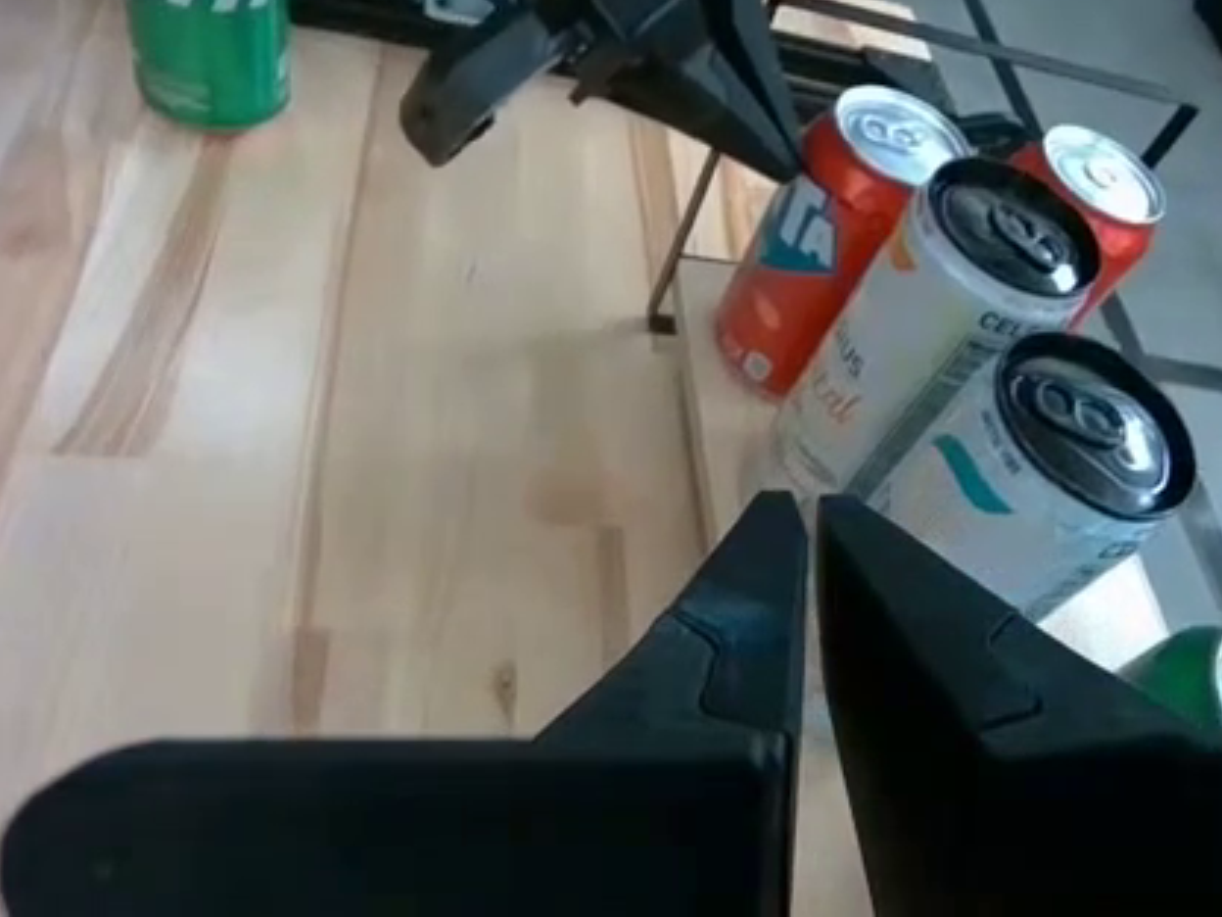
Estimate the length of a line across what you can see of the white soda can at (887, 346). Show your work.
Real size ~ 12.9 cm
Edge pixels: (770, 449), (1058, 198)
Apparent size = sqrt((1058 - 770)**2 + (449 - 198)**2) = 382 px
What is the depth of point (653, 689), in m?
0.063
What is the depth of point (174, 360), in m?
0.377
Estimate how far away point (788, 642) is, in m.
0.071
